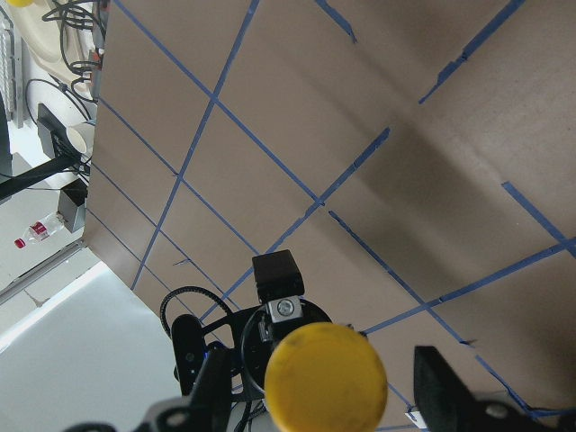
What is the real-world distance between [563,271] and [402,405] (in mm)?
499

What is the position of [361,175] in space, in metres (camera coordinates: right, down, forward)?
(0.102, -0.059, 0.597)

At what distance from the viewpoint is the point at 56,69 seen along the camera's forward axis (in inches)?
39.09

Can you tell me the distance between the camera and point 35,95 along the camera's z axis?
3.922ft

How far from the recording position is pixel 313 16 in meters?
0.504

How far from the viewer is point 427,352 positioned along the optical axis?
143 millimetres

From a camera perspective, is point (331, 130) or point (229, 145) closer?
point (331, 130)

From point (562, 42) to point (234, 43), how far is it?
1.315 feet

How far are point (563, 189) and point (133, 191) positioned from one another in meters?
0.879

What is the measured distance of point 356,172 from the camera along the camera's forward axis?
1.963ft

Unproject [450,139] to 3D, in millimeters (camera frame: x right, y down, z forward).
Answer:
(189, -90, 494)

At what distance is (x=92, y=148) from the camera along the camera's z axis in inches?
41.04

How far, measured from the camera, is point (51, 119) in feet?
3.942

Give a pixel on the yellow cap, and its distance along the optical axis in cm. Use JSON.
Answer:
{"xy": [326, 379], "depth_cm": 18.8}

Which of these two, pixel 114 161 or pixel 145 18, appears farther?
pixel 114 161

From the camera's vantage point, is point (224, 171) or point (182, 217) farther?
point (182, 217)

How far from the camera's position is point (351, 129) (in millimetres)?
563

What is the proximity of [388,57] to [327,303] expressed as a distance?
493 mm
